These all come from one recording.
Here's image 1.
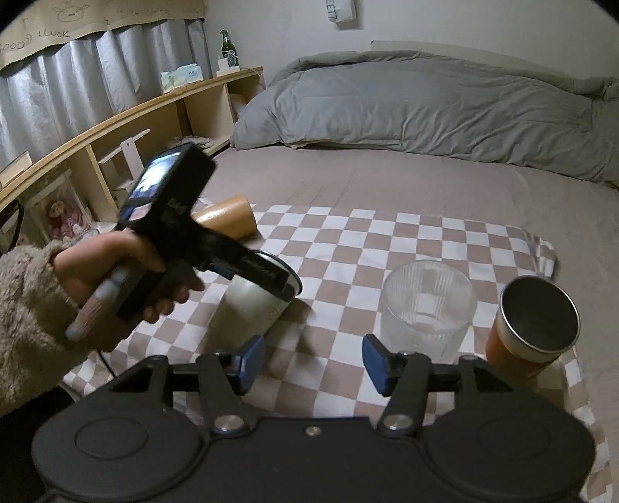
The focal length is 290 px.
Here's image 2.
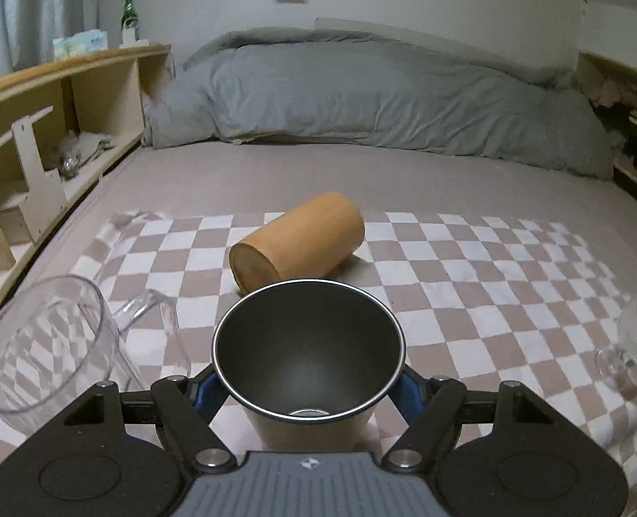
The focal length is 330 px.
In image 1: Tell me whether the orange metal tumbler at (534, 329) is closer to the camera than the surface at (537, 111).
Yes.

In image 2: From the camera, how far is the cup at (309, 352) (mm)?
Approximately 166 mm.

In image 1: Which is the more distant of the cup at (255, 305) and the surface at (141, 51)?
The surface at (141, 51).

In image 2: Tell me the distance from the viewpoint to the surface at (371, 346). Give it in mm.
Approximately 149 mm.

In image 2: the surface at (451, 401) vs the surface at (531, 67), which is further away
The surface at (531, 67).

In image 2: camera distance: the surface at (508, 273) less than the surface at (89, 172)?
Yes.

